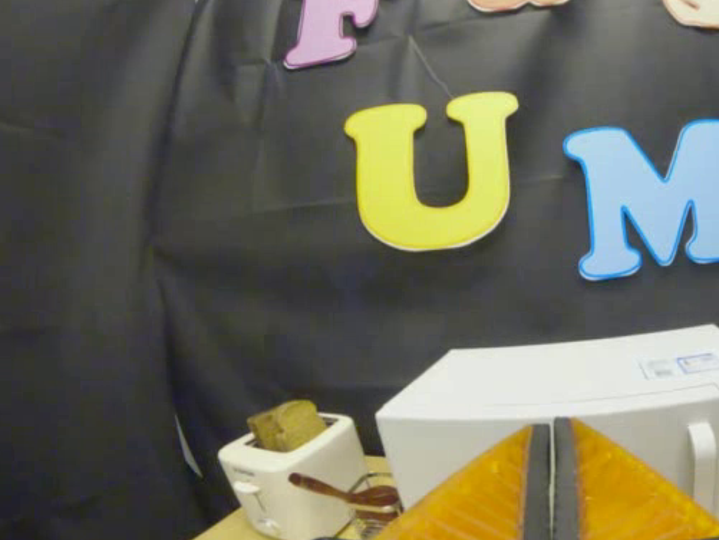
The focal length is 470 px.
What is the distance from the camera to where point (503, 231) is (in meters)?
0.81

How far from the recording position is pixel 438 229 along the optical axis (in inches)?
33.34

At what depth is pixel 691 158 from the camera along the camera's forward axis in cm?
67.6

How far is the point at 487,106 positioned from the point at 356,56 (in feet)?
1.15

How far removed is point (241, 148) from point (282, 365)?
52.9cm

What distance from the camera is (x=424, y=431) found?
1.502 ft

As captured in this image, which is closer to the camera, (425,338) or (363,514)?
(363,514)

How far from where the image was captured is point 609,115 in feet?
2.45

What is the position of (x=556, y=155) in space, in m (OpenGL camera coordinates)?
(0.364, 0.247, -0.783)

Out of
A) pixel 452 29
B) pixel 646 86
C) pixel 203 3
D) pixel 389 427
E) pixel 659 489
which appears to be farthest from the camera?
pixel 203 3

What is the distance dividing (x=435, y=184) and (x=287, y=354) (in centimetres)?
49.0

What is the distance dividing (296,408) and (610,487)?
639 mm

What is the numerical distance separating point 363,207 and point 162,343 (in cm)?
58.6

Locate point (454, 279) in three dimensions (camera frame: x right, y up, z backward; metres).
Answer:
(0.174, -0.020, -0.835)

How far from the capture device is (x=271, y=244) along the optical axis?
0.95 meters

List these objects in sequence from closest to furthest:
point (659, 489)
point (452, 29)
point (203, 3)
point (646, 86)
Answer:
point (659, 489)
point (646, 86)
point (452, 29)
point (203, 3)

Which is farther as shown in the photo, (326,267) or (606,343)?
(326,267)

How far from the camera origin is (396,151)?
0.89 metres

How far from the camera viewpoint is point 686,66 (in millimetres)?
685

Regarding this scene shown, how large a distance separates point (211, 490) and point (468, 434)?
2.969ft

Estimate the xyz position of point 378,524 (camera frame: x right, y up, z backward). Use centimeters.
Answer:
(-1.3, -38.9, -54.3)

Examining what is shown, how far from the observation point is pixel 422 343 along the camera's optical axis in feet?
2.79

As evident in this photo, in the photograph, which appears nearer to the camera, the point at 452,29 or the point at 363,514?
the point at 363,514
